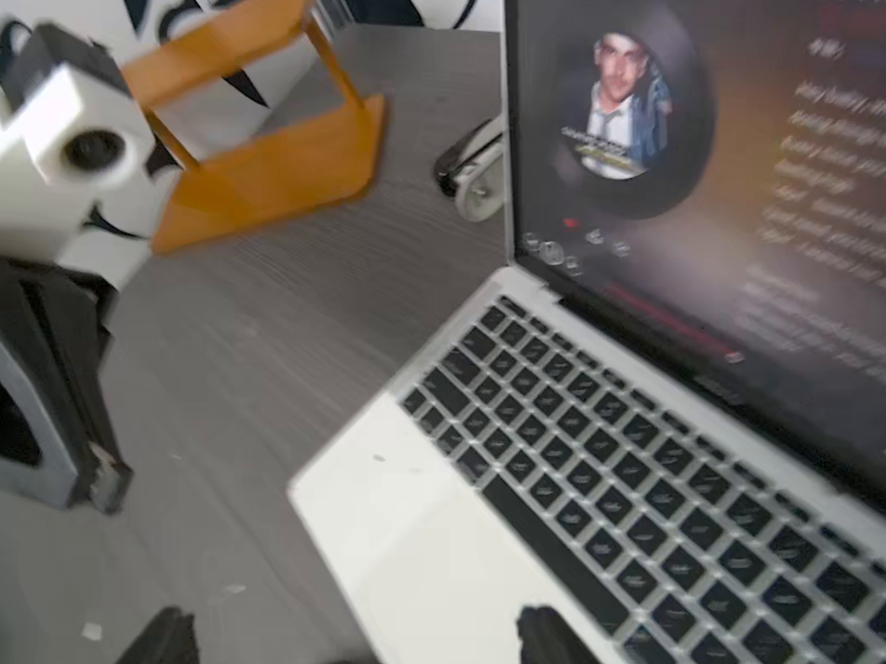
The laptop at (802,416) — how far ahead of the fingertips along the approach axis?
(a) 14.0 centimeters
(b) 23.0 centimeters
a
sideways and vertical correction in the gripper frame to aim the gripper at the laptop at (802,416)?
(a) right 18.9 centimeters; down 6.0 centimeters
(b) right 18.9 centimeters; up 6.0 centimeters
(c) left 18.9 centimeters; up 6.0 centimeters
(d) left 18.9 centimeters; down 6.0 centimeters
a
